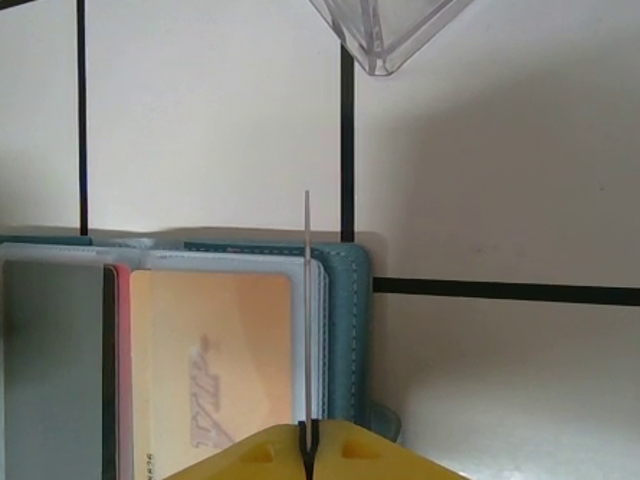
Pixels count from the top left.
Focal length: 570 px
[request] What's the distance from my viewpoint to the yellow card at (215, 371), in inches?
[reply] 6.3 inches.
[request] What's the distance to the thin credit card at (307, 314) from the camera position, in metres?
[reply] 0.147 metres.
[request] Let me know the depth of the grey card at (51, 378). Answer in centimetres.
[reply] 19.0 centimetres.
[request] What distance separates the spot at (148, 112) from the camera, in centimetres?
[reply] 18.1 centimetres.
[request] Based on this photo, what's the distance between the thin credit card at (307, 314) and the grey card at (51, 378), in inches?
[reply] 4.0 inches.
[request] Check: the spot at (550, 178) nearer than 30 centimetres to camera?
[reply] Yes.
